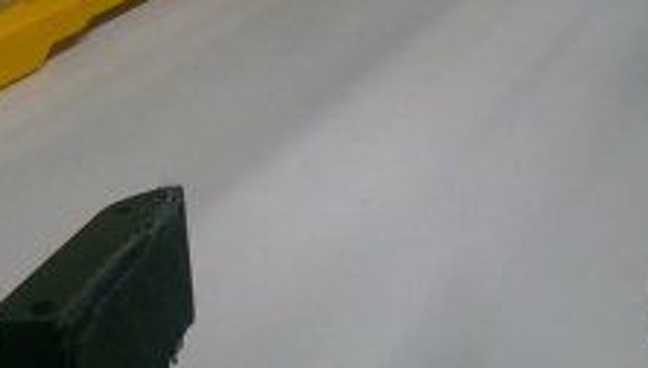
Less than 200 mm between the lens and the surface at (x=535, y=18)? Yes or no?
no
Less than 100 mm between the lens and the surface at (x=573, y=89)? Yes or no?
no
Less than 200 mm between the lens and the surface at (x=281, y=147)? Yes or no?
no
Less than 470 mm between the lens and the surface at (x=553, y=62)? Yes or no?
yes
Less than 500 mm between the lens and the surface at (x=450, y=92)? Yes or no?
yes
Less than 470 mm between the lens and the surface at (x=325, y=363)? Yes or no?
yes
